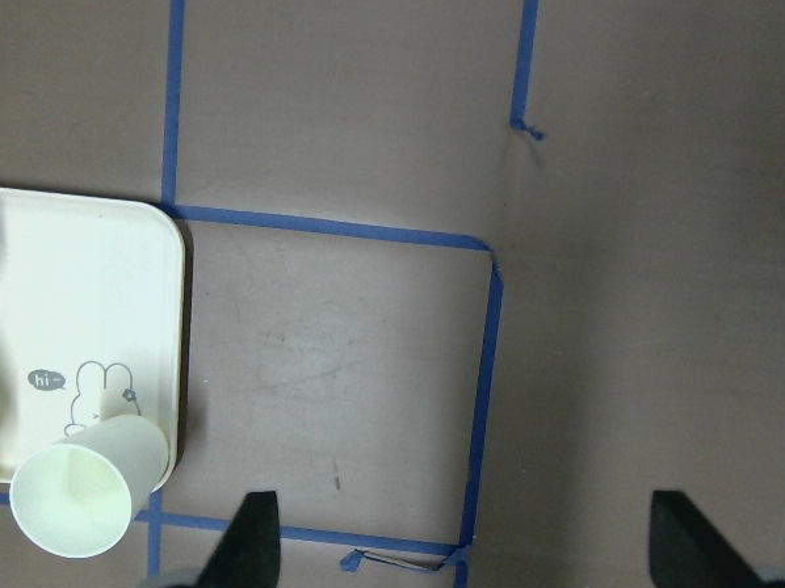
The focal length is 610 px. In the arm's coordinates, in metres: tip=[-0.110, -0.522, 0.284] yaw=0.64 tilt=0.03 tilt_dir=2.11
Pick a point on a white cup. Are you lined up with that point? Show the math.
White cup: at (76, 492)
Spot straight below the gripper: (442, 331)
Error right in the image ~ -0.264 m
Error up in the image ~ -0.108 m
Image right, in the arm's axes = (cos(yaw), sin(yaw)) = (cos(0.64), sin(0.64)) = (0.802, 0.597)
Image up, in the arm's axes = (-sin(yaw), cos(yaw)) = (-0.597, 0.802)
Move = error right * image right + error up * image up = -0.264 * (0.802, 0.597) + (-0.108) * (-0.597, 0.802) = (-0.147, -0.244) m
New position = tip + move = (-0.110, -0.522) + (-0.147, -0.244) = (-0.257, -0.766) m
Length of the move = sqrt((-0.147)**2 + (-0.244)**2) = 0.285 m
Lined up (within 0.02 m)? 0.285 >= 0.02, so no
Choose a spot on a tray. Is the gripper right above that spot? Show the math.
Tray: at (92, 268)
Spot straight below the gripper: (442, 331)
Error right in the image ~ -0.255 m
Error up in the image ~ 0.051 m
Image right, in the arm's axes = (cos(yaw), sin(yaw)) = (cos(0.64), sin(0.64)) = (0.802, 0.597)
Image up, in the arm's axes = (-sin(yaw), cos(yaw)) = (-0.597, 0.802)
Move = error right * image right + error up * image up = -0.255 * (0.802, 0.597) + 0.051 * (-0.597, 0.802) = (-0.235, -0.111) m
New position = tip + move = (-0.110, -0.522) + (-0.235, -0.111) = (-0.345, -0.633) m
Length of the move = sqrt((-0.235)**2 + (-0.111)**2) = 0.260 m
Lined up (within 0.02 m)? 0.260 >= 0.02, so no
